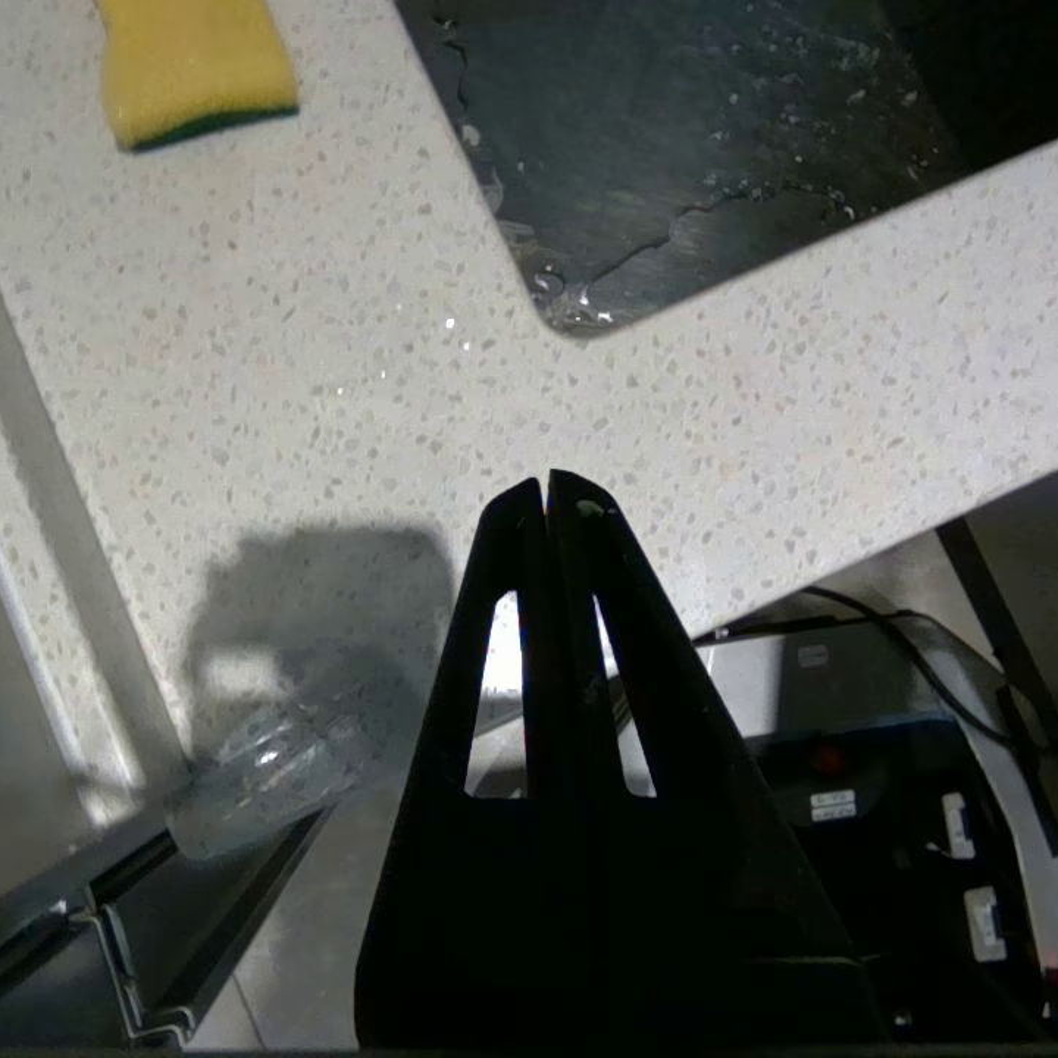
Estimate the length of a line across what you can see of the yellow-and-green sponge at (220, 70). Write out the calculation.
Real size ≈ 6.0 cm
Opposite edges: (101, 77), (293, 67)
Size in pixels = √((293 − 101)² + (77 − 67)²) = 192 px
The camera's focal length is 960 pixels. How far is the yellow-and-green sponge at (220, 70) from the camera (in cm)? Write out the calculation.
Distance = focal length × real size ÷ size in pixels = 960 × 6.0 ÷ 192 = 30.0 cm
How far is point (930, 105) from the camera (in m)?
0.572
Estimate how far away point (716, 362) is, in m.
0.310
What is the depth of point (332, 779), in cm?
29.5
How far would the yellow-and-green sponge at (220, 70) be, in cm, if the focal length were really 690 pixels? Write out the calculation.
Distance = focal length × real size ÷ size in pixels = 690 × 6.0 ÷ 192 = 21.6 cm
